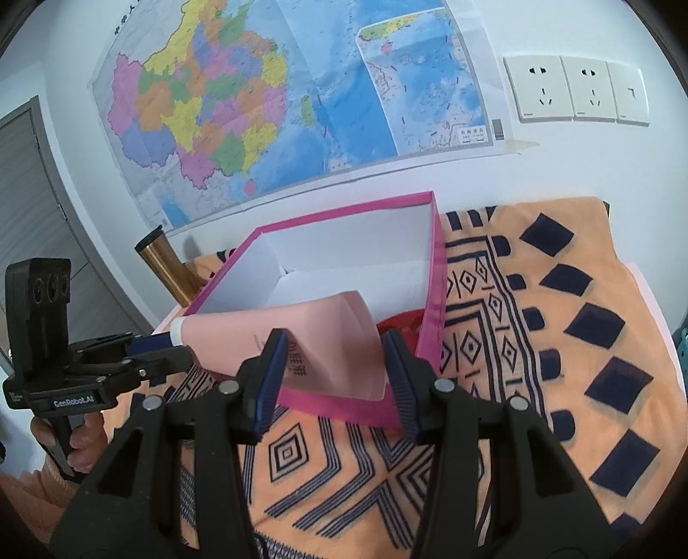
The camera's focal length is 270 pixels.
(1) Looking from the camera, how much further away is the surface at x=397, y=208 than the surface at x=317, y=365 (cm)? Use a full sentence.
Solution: The camera's distance to the surface at x=397, y=208 is greater than its distance to the surface at x=317, y=365 by 20.9 cm.
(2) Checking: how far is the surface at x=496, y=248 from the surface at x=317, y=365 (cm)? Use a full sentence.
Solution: The Euclidean distance from the surface at x=496, y=248 to the surface at x=317, y=365 measures 31.2 cm.
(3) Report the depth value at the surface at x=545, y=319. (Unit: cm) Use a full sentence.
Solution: Along the camera's viewing axis, the surface at x=545, y=319 is 21.9 cm out.
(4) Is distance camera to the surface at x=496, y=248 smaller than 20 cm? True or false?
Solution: False
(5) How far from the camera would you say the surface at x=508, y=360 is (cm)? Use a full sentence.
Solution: The distance between the lens and the surface at x=508, y=360 is 20.8 cm.
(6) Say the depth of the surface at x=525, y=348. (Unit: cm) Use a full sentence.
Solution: From the lens, the surface at x=525, y=348 is about 20.7 cm away.
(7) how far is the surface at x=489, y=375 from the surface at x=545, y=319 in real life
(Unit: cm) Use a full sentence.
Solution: The segment joining the surface at x=545, y=319 and the surface at x=489, y=375 has a length of 9.5 cm.
